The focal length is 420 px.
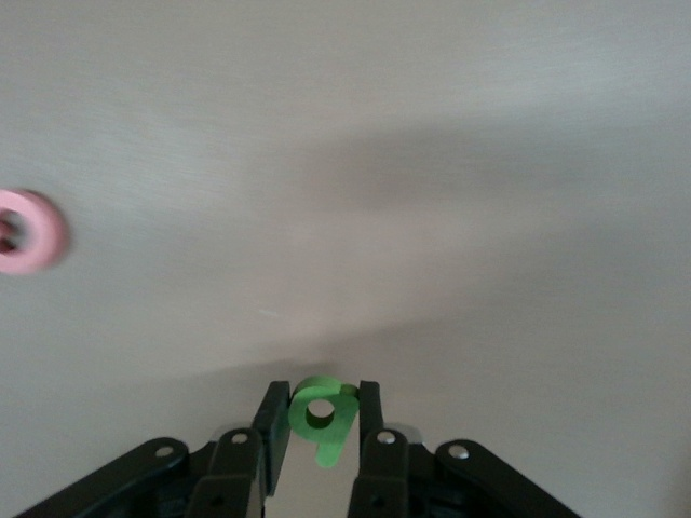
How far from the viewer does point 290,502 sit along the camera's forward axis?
202mm

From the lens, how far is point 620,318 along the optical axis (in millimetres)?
188

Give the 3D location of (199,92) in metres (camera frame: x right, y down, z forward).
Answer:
(-0.057, -0.066, 0.159)

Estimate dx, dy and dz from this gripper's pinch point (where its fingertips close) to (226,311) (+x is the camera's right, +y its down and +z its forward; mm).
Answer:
(-42, -42, 15)

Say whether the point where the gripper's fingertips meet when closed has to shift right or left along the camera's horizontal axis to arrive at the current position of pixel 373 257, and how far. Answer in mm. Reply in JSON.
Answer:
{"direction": "right", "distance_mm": 20}

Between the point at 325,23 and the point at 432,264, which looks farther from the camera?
the point at 432,264

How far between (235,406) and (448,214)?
127 millimetres

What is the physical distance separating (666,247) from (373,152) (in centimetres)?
13.5

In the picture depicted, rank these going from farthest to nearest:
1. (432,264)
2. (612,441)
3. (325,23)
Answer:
(612,441) > (432,264) > (325,23)

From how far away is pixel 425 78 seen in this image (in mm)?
162

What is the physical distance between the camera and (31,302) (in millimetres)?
175

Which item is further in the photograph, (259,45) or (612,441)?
(612,441)

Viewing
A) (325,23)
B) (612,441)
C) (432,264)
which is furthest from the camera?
(612,441)

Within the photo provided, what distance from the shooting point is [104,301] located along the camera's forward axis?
176 mm

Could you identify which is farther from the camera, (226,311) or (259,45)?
(226,311)

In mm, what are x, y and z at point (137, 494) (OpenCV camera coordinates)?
(-49, 54, 97)

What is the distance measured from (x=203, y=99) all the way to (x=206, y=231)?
0.168 ft

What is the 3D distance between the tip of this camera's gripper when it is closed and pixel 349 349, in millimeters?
34

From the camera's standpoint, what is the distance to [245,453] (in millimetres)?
110

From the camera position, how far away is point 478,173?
0.171m

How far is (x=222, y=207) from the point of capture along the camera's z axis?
16.9 centimetres

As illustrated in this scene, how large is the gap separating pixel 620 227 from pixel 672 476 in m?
0.133

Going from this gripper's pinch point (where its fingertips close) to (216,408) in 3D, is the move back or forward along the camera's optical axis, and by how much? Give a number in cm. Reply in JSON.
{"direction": "forward", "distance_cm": 2.5}

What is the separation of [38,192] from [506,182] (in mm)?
189

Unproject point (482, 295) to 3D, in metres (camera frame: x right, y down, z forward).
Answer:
(0.058, 0.014, 0.183)

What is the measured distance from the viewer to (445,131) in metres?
0.166

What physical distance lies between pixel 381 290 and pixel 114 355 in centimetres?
12.0
